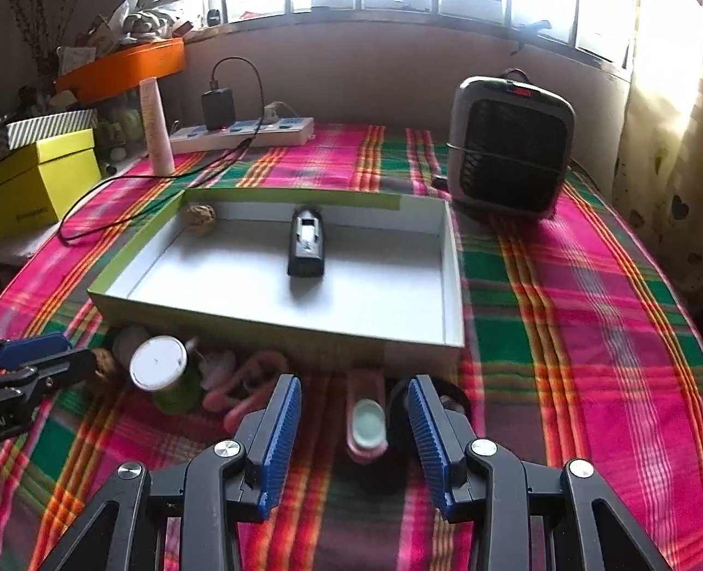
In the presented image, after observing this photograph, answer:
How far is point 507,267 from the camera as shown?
0.25 metres

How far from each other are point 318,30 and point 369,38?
0.10m

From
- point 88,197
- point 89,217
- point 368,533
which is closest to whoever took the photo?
point 368,533

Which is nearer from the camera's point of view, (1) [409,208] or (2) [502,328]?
(2) [502,328]

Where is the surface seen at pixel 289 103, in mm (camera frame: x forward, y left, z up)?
(589, 122, 361)

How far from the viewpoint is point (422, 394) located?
0.335 feet

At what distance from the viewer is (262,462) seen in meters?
0.07

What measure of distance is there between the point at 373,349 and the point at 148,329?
0.15m

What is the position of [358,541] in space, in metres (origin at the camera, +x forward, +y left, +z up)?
(0.116, -0.003, -0.111)

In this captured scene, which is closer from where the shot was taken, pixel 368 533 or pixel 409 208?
pixel 368 533

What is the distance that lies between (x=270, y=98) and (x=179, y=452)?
644mm

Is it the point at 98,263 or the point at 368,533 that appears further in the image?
the point at 98,263

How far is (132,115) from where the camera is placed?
47.1 centimetres

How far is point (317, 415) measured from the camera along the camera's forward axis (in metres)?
0.16

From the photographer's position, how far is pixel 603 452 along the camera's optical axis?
133 millimetres

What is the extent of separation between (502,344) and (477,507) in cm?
15.1

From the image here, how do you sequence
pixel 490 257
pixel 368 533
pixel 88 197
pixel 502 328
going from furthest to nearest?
pixel 88 197 > pixel 490 257 > pixel 502 328 > pixel 368 533

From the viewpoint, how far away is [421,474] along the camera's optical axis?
5.48 inches

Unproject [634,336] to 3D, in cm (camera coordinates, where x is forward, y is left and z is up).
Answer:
(19.3, -22.4, -3.7)

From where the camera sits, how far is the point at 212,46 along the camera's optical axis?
520 mm

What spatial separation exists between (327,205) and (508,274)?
0.519ft

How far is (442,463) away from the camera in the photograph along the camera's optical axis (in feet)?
0.23

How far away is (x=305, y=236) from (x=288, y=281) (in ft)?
0.11
